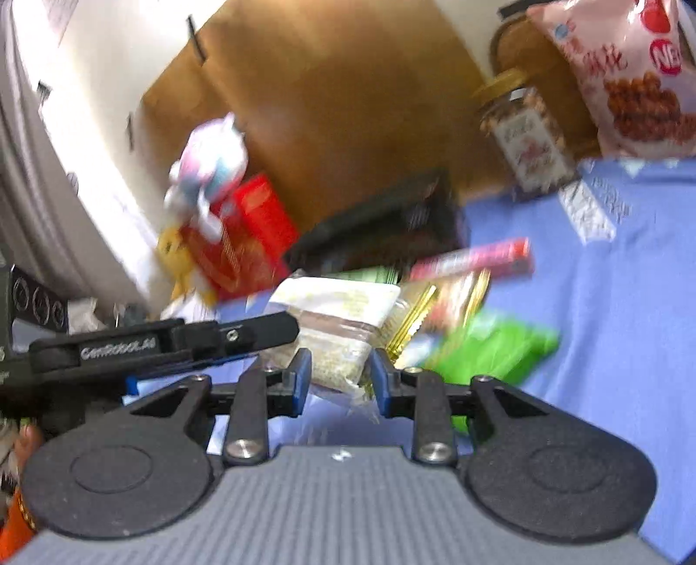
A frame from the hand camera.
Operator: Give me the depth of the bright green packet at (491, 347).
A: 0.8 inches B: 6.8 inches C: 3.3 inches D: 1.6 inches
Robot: B: 6.8 inches
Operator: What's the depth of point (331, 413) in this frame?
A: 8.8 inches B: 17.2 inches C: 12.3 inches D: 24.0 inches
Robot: A: 8.8 inches
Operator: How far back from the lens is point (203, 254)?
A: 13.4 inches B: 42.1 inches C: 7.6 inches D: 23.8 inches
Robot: D: 23.8 inches
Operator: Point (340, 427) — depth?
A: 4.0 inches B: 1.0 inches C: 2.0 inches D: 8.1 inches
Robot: D: 8.1 inches
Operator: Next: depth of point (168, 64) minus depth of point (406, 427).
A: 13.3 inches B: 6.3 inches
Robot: A: 13.3 inches
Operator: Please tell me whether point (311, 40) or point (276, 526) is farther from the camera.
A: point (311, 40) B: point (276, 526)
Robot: A: point (311, 40)
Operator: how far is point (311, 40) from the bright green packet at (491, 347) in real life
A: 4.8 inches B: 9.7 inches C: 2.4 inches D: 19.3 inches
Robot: D: 19.3 inches
